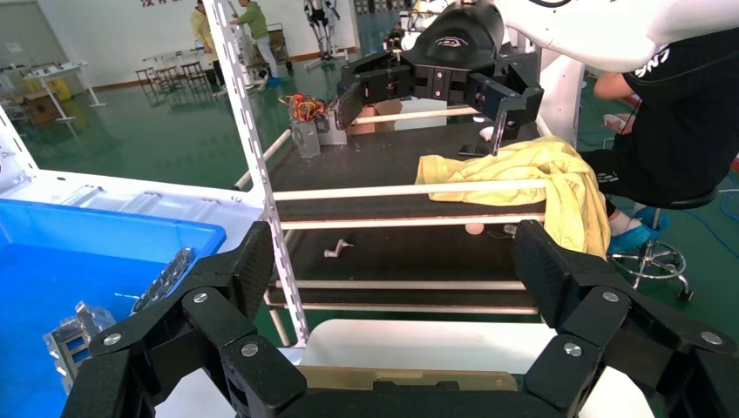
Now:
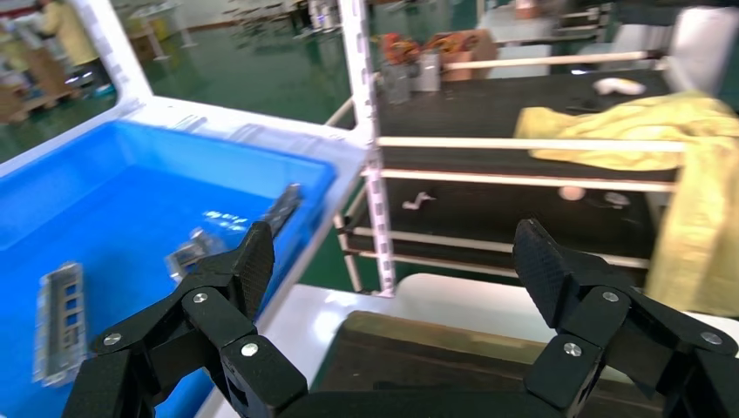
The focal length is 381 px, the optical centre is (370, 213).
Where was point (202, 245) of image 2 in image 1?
[87, 318]
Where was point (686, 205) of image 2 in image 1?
[555, 231]
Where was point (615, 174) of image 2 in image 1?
[500, 210]
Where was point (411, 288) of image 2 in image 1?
[322, 335]
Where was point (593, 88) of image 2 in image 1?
[480, 135]
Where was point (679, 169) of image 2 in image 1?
[544, 201]
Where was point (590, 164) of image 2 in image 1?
[478, 202]
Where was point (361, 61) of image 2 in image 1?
[246, 130]
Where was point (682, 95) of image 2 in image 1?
[542, 139]
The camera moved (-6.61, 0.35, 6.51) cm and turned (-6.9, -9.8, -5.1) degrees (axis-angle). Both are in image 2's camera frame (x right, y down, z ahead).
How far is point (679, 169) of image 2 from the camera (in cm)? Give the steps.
Same point in image 1: (544, 201)
Lens distortion: small
Without the rotation = (544, 201) rotated by (6.9, 9.8, 5.1) degrees = (635, 171)
Shift in x = 635 - 679 = -44 px
Pixels from centre = 635 - 370 = 265 px
Depth = (focal length × move right - pixels from centre × move ahead) / shift = (381 × (-6.61) - 265 × 6.51) / (-44) = (-2518.41 - 1725.15) / (-44) = -4243.56 / (-44) = 96.4 cm
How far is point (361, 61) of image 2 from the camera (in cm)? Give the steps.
Same point in image 1: (246, 130)
Lens distortion: small
Without the rotation = (246, 130) rotated by (6.9, 9.8, 5.1) degrees = (322, 77)
Shift in x = 322 - 361 = -39 px
Pixels from centre = 322 - 370 = -48 px
Depth = (focal length × move right - pixels from centre × move ahead) / shift = (381 × (-6.61) - (-48) × 6.51) / (-39) = (-2518.41 - (-312.48)) / (-39) = -2205.93 / (-39) = 56.6 cm
